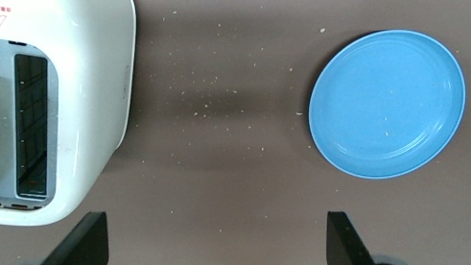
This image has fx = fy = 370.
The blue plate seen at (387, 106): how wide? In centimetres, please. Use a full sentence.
From the image, the width of the blue plate seen at (387, 106) is estimated at 19.6 cm.
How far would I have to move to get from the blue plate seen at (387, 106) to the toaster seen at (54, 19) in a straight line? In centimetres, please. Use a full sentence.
The actual distance between the blue plate seen at (387, 106) and the toaster seen at (54, 19) is close to 39.4 cm.
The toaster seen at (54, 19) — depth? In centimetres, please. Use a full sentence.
The toaster seen at (54, 19) appears at a camera distance of 27.5 cm.
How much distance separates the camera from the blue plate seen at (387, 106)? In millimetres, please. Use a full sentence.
The distance between the lens and the blue plate seen at (387, 106) is 479 mm.
